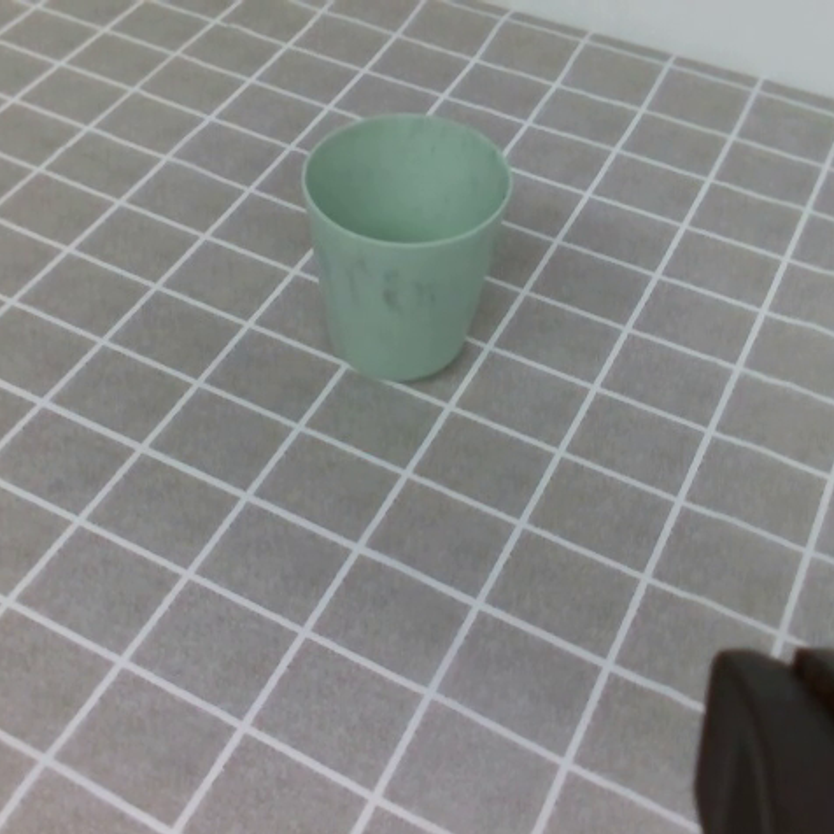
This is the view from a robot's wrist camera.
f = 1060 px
longest side of the cup	10.5 centimeters
the cup_width	7.0 centimeters
the cup camera depth	37.7 centimeters
